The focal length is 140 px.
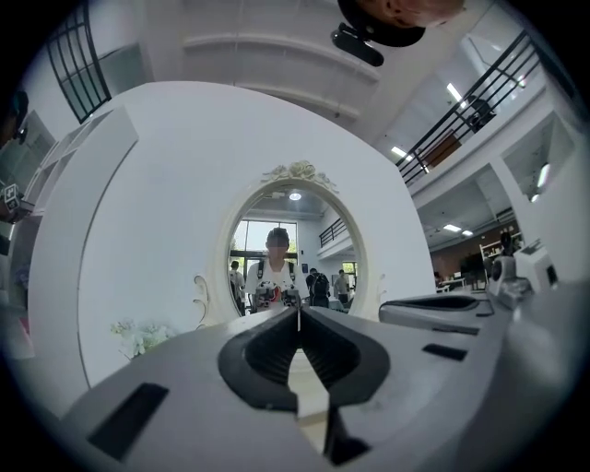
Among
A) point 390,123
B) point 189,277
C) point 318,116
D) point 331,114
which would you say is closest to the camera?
point 189,277

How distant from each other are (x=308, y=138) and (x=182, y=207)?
0.684 meters

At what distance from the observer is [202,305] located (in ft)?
0.993

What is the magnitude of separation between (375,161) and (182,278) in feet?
3.930

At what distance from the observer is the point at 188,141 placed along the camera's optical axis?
18.66 inches

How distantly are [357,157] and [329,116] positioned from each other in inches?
167.86

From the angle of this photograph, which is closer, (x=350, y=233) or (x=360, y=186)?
(x=350, y=233)

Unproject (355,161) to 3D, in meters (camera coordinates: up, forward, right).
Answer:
(0.444, 0.716, 0.338)

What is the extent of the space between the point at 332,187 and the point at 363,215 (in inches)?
7.03

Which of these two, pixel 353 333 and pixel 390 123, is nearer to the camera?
pixel 353 333

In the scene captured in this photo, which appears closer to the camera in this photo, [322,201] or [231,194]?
[231,194]

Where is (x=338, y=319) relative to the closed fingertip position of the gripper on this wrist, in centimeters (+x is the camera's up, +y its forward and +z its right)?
(-0.1, -2.7, 2.0)

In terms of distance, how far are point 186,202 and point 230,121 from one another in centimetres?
52.0

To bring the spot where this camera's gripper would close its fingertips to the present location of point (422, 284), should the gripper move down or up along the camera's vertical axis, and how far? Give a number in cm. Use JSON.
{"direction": "down", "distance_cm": 20.5}

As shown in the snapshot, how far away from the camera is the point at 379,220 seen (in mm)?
590

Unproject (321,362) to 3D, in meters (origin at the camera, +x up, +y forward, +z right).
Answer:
(-0.084, 0.074, 0.016)

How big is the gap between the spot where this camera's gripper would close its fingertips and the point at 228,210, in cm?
38.9

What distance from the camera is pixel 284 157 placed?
1.807 ft

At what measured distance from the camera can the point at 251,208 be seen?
1.465 feet

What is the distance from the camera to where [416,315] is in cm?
9.5

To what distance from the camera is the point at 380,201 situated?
653 millimetres

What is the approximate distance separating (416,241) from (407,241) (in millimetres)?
122

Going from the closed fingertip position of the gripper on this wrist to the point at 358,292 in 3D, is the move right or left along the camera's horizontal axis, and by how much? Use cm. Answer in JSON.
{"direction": "right", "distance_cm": 20.8}

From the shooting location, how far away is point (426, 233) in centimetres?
345.4

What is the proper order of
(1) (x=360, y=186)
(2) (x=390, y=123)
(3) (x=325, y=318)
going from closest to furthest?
(3) (x=325, y=318)
(1) (x=360, y=186)
(2) (x=390, y=123)

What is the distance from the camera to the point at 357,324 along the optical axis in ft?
0.231

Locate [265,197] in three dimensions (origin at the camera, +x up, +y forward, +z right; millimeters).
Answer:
(142, 474, -114)
